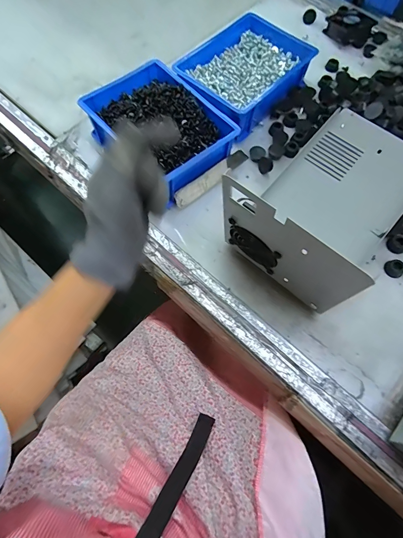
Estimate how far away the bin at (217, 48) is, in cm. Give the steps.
Edges: (209, 102), (287, 32)
Real size ≈ 17.5 cm
Apparent size = sqrt((287 - 209)^2 + (102 - 32)^2) = 105 px
Focal length ≈ 320 px
Distance from the camera = focal length * real size / apparent size = 320 * 17.5 / 105 = 53.3 cm
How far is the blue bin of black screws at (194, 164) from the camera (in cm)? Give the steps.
Edges: (109, 83), (209, 169)
Real size ≈ 19.4 cm
Apparent size = sqrt((209 - 109)^2 + (169 - 83)^2) = 132 px
Distance from the camera = focal length * real size / apparent size = 320 * 19.4 / 132 = 47.0 cm
